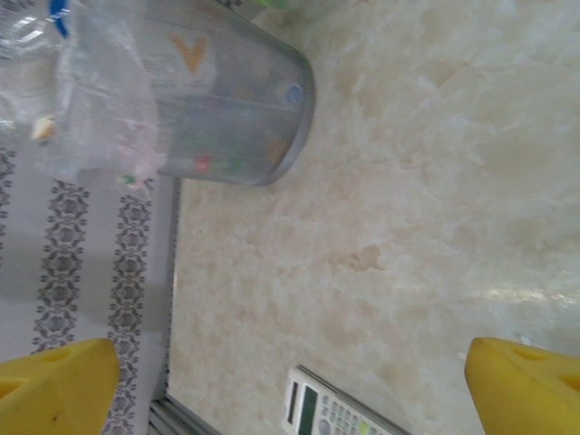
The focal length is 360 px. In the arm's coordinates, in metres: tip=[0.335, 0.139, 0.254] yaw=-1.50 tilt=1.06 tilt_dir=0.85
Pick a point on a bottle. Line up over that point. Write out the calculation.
Bottle: at (33, 32)
Going straight down, the gripper lands at: (566, 318)
Gap right in the picture ≈ -0.320 m
Gap up in the picture ≈ 0.276 m
Picture right, in the arm's axes = (cos(yaw), sin(yaw)) = (cos(-1.50), sin(-1.50)) = (0.071, -0.997)
Picture up, in the arm's axes = (-sin(yaw), cos(yaw)) = (0.997, 0.071)
Move = gap right · picture right + gap up · picture up = -0.320 · (0.071, -0.997) + 0.276 · (0.997, 0.071) = (0.252, 0.339) m
New position = tip + move = (0.335, 0.139) + (0.252, 0.339) = (0.587, 0.478) m
Length of the move = √(0.252² + 0.339²) = 0.422 m
Lined up to begin with (within 0.02 m)? 0.422 ≥ 0.02, so no
